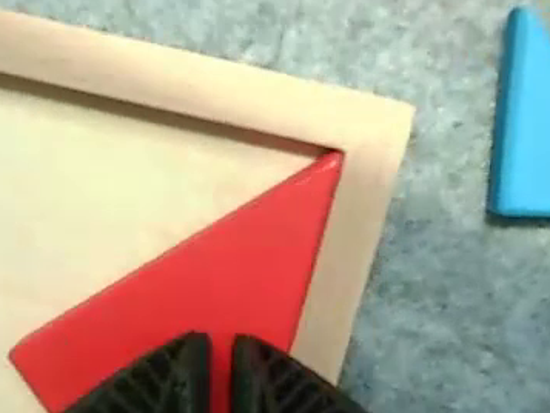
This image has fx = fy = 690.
Report the depth value at the tray at pixel (53, 45). -> ~4.5 inches
What's the as-the-crow-flies distance from the spot at pixel (336, 409) to the tray at pixel (53, 45)? -> ~2.9 inches
From the viewpoint of this shot, is the spot at pixel (523, 16) under 1.9 inches away? Yes or no? -> no
So how far away from us is the spot at pixel (65, 250) in this picture? -> ~5.0 inches
hey which is further back, the spot at pixel (5, 221) or the spot at pixel (336, 409) -> the spot at pixel (5, 221)
Please tell me the depth of the red triangle at pixel (207, 293) as seen from the camera. -> ~4.8 inches
Checking: how far is the spot at pixel (467, 128) from the red triangle at pixel (207, 293)? -> ~2.2 inches
